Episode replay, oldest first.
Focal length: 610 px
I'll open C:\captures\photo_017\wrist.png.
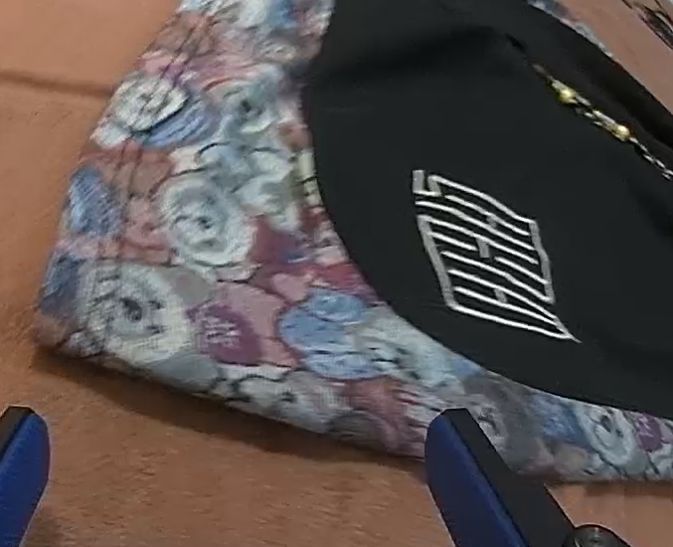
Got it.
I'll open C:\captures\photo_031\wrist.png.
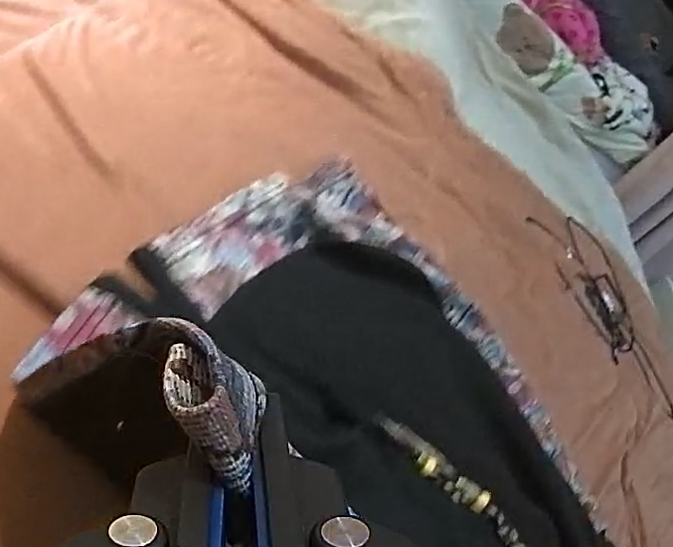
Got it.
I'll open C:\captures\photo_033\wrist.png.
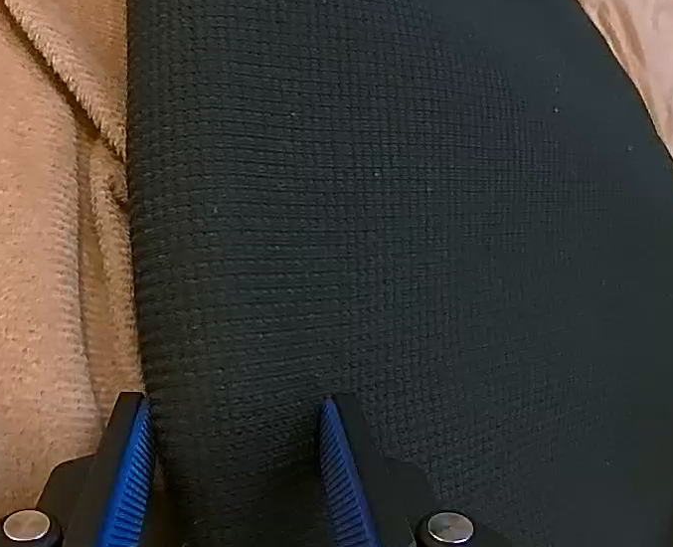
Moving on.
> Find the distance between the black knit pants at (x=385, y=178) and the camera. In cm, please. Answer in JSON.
{"answer_cm": 15.1}
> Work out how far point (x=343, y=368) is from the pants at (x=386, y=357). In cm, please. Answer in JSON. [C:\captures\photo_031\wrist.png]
{"answer_cm": 6.8}
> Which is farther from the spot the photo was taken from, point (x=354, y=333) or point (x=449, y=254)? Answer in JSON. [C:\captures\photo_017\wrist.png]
{"answer": "point (x=449, y=254)"}
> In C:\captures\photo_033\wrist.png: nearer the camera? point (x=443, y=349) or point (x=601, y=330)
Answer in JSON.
{"answer": "point (x=443, y=349)"}
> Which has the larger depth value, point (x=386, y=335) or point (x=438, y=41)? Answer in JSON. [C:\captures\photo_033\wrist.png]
{"answer": "point (x=438, y=41)"}
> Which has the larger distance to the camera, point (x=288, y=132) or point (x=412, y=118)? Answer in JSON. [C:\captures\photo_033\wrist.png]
{"answer": "point (x=412, y=118)"}
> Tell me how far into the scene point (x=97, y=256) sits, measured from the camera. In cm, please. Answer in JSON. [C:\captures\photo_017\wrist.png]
{"answer_cm": 15.2}
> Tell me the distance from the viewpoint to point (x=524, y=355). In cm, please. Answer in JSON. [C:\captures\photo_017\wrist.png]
{"answer_cm": 21.5}
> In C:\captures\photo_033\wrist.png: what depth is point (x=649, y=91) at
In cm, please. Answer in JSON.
{"answer_cm": 38.6}
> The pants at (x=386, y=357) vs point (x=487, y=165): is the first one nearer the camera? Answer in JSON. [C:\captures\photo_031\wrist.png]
{"answer": true}
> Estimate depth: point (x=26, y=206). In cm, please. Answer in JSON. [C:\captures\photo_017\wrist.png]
{"answer_cm": 16.3}
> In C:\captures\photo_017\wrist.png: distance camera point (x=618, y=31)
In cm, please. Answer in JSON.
{"answer_cm": 63.0}
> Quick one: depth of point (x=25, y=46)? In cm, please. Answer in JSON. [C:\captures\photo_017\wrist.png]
{"answer_cm": 20.2}
